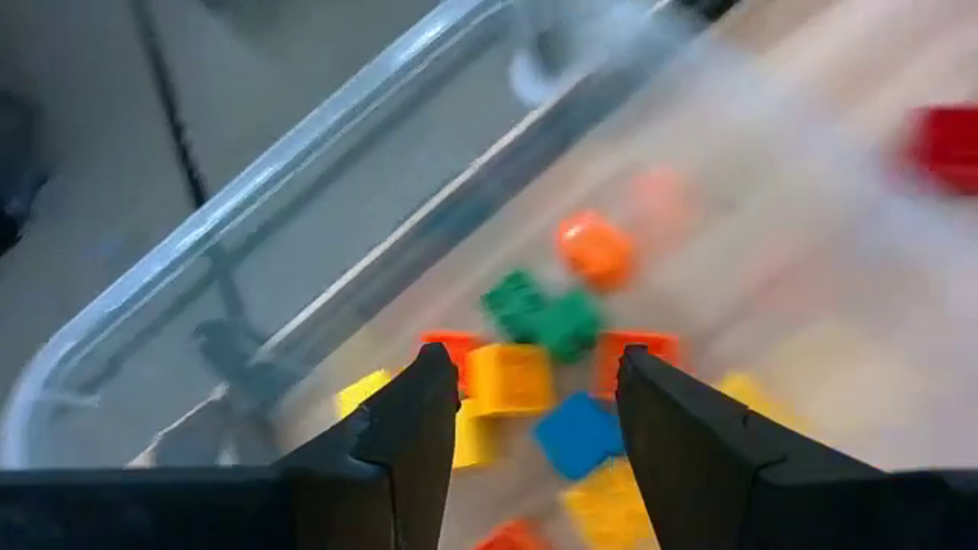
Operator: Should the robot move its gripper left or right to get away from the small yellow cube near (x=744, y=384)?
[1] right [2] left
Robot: 2
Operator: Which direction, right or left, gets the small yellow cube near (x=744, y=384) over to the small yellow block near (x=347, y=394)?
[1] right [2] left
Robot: 2
